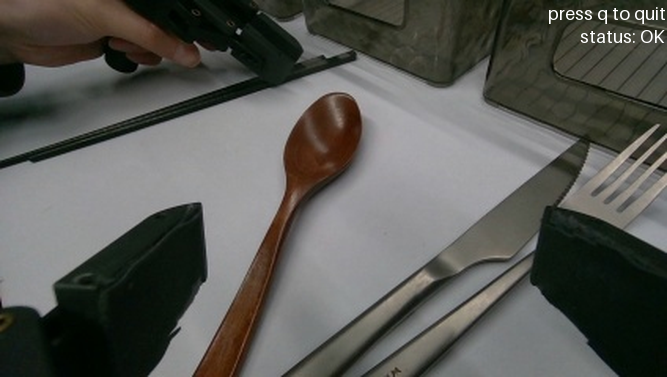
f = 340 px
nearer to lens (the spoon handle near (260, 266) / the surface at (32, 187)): The spoon handle near (260, 266).
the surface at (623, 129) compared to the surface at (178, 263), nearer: The surface at (178, 263).
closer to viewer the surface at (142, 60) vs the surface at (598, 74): The surface at (598, 74).
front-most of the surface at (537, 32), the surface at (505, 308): The surface at (505, 308).
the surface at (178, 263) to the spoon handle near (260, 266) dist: 3.1 in.
